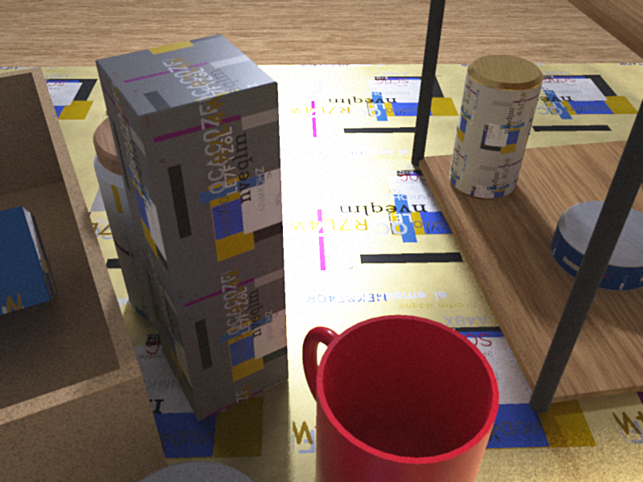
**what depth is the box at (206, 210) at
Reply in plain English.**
32.5 cm.

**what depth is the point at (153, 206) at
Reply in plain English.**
31.3 cm.

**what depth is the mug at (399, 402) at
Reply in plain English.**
39.7 cm.

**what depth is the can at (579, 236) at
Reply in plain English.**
51.3 cm.

